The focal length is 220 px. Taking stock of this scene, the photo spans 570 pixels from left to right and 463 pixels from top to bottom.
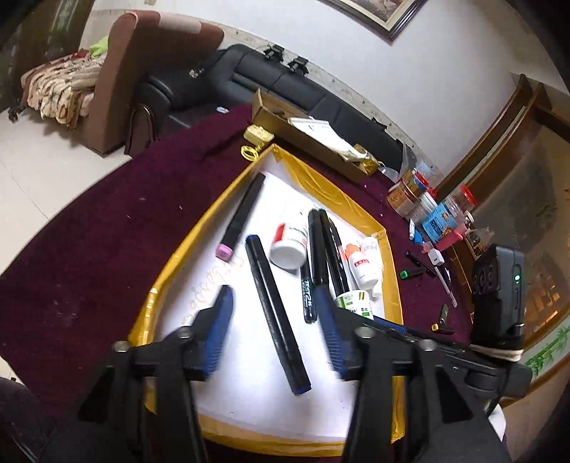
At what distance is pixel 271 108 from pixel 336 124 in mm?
1048

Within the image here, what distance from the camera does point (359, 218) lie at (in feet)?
1.06

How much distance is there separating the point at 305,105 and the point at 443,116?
47.21 inches

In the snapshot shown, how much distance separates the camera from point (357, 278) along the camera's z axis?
0.24 metres

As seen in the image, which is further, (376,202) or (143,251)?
(376,202)

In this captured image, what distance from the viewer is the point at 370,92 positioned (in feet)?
4.30

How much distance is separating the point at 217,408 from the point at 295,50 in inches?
73.22

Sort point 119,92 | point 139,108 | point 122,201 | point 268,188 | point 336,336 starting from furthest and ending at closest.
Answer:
1. point 139,108
2. point 119,92
3. point 268,188
4. point 122,201
5. point 336,336

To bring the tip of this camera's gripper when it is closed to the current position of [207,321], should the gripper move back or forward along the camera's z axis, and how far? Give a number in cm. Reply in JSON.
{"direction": "back", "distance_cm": 4.3}

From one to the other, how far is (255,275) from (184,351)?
115 millimetres

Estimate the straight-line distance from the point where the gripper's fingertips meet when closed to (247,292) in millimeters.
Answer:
50

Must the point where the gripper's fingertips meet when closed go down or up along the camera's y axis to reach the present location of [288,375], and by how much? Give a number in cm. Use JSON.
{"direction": "down", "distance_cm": 7.0}

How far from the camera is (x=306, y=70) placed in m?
1.27

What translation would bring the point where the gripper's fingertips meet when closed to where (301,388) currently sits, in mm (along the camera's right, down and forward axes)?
(20, 77, 0)

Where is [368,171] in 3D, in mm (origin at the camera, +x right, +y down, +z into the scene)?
(290, -193, 616)

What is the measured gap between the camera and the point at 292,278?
0.21 metres

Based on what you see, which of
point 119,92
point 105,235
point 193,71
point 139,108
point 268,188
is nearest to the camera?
point 105,235

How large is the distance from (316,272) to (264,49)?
5.595ft

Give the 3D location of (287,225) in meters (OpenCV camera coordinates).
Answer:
(0.013, -0.008, 0.208)

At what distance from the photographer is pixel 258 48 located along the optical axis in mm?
1195

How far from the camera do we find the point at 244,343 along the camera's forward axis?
145mm

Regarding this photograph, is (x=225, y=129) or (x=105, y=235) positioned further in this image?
(x=225, y=129)

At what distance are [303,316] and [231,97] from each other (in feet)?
4.71

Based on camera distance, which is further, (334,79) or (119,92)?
(334,79)

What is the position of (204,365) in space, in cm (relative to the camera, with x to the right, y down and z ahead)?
(-2.5, 4.6, 6.5)

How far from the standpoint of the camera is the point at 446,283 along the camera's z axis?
0.49 metres

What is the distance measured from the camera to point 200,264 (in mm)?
166
